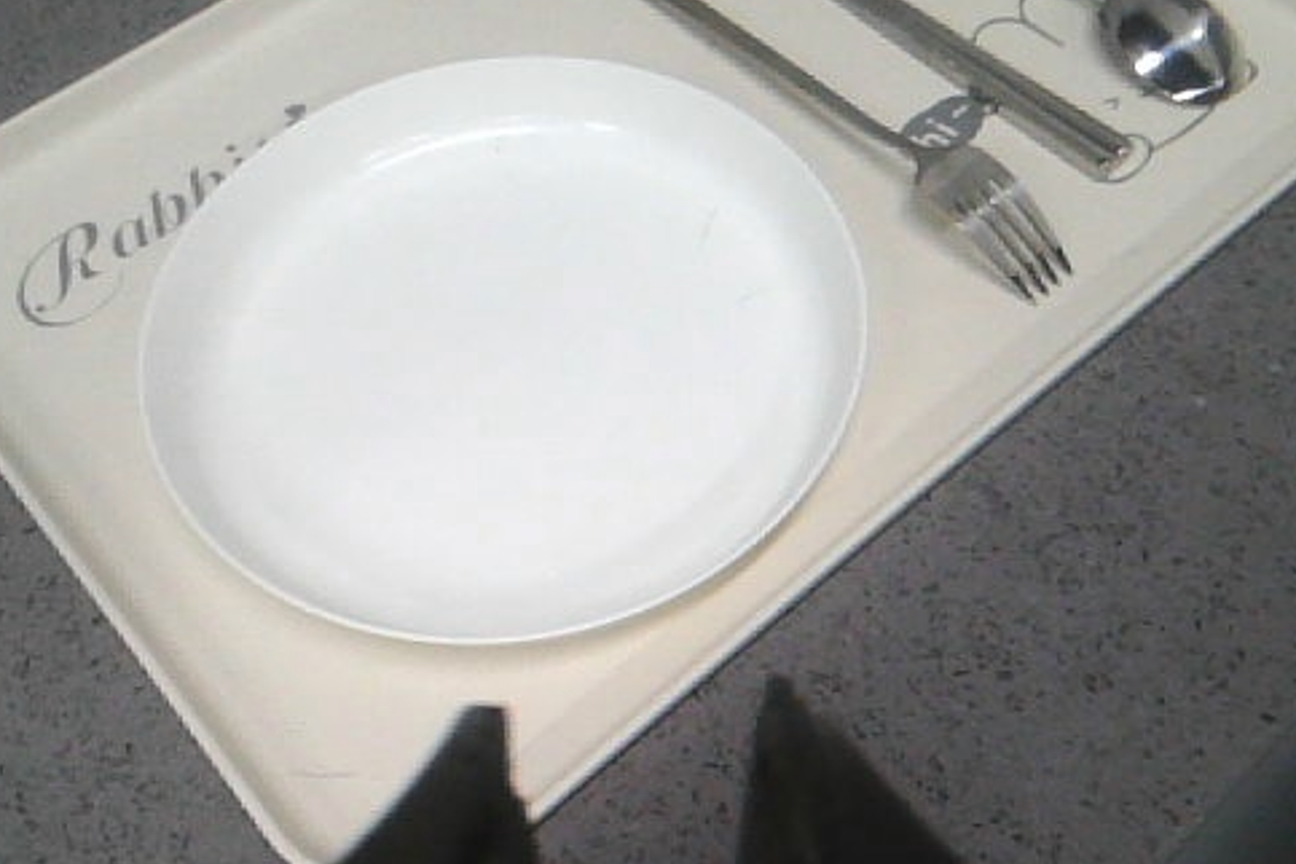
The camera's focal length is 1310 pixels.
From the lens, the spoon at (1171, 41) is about 0.388 metres away.
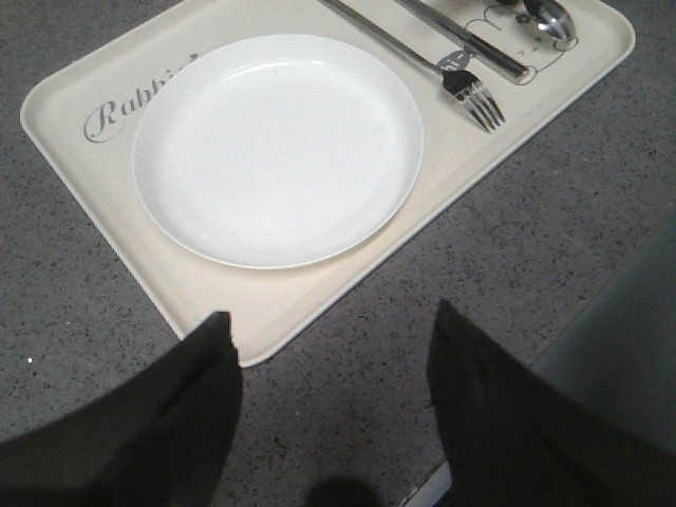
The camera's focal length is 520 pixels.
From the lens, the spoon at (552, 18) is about 0.377 metres away.
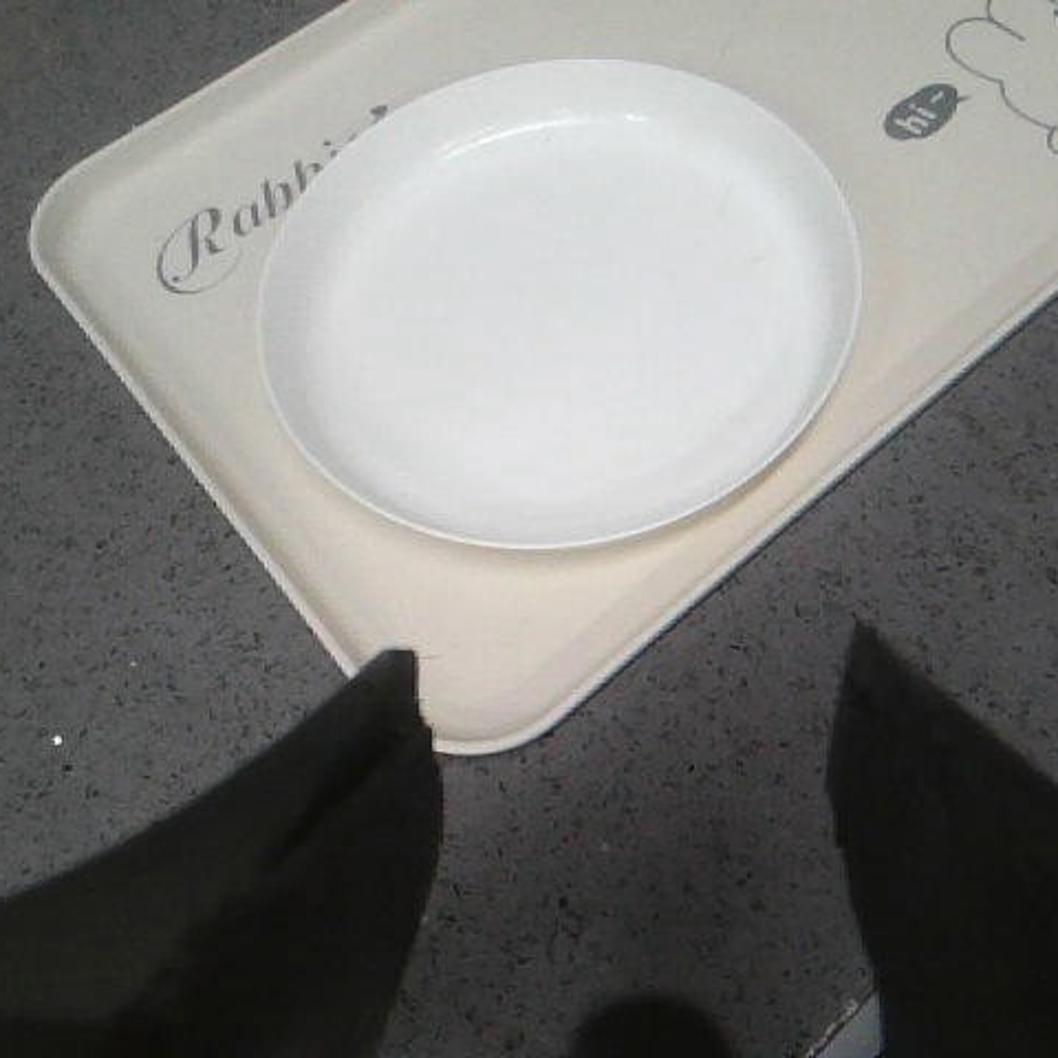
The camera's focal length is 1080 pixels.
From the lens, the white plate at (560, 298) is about 0.348 metres away.
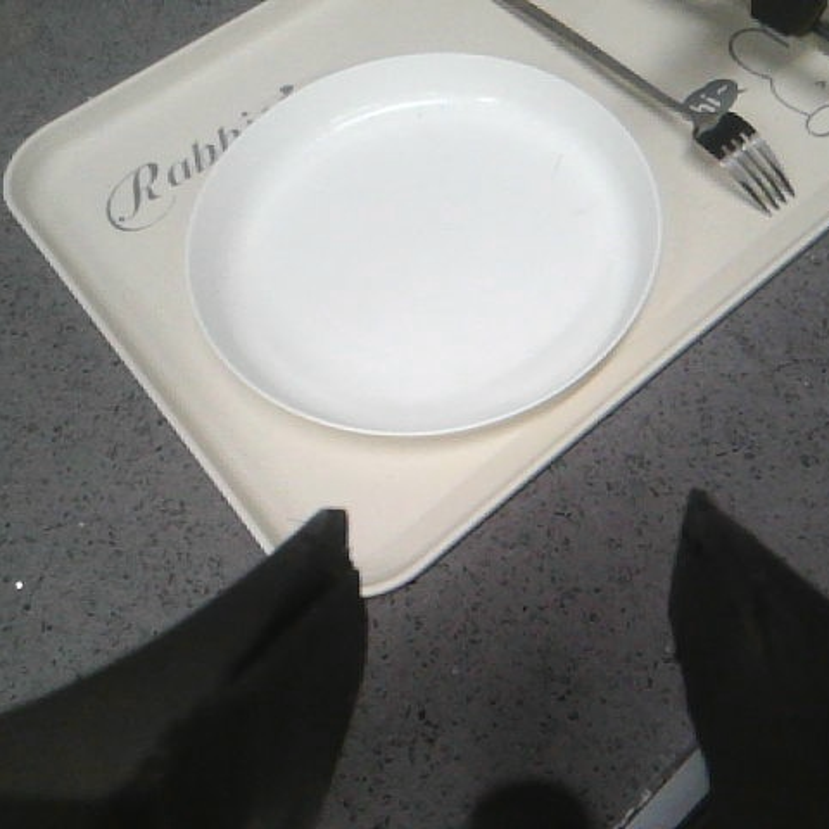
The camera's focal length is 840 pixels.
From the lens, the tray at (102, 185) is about 0.372 metres away.
